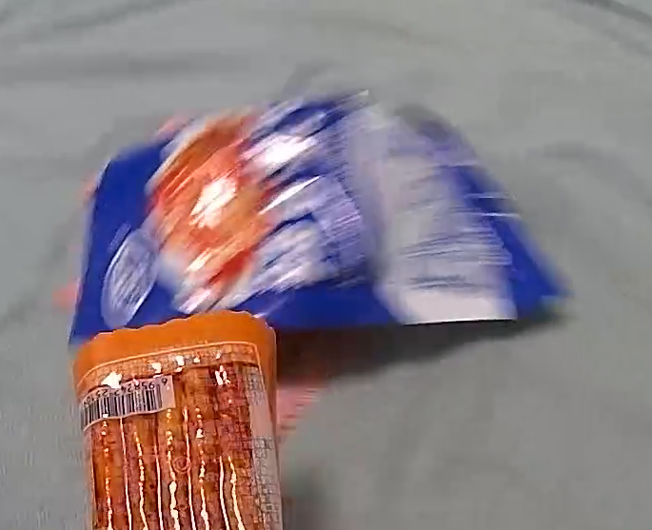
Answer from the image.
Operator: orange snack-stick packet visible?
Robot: yes
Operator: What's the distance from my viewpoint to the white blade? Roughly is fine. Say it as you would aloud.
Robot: not in frame
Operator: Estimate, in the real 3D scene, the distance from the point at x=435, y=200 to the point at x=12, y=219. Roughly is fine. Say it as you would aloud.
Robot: seven inches
